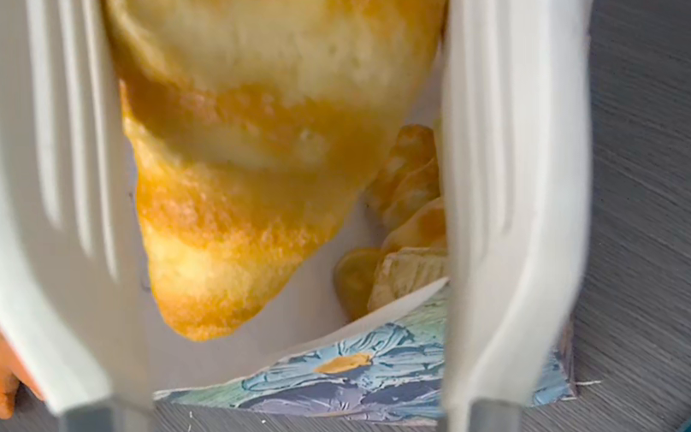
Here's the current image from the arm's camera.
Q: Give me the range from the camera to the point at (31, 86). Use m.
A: 0.064 m
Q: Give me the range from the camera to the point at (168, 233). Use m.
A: 0.115 m
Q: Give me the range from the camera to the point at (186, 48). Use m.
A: 0.095 m
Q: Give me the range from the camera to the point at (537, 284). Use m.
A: 0.063 m
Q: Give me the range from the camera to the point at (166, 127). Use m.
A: 0.102 m
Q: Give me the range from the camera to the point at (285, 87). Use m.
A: 0.104 m
